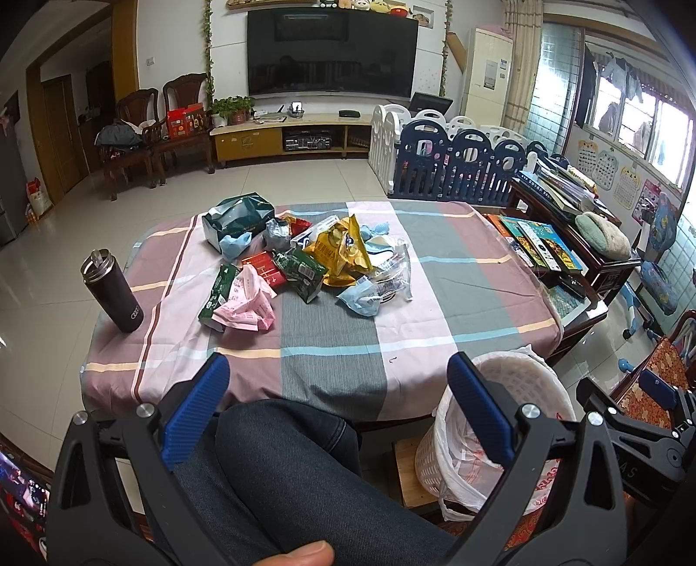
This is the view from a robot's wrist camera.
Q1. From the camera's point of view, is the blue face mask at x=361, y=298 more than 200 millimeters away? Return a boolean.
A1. true

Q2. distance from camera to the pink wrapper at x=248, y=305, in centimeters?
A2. roughly 40.4 centimeters

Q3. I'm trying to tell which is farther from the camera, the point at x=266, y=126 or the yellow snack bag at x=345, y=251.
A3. the point at x=266, y=126

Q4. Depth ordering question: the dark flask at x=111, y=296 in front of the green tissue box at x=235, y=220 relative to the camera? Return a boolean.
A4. true

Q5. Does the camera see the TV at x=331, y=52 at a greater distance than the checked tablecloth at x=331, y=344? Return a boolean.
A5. true

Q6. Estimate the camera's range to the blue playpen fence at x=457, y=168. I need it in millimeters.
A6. roughly 1660 millimeters

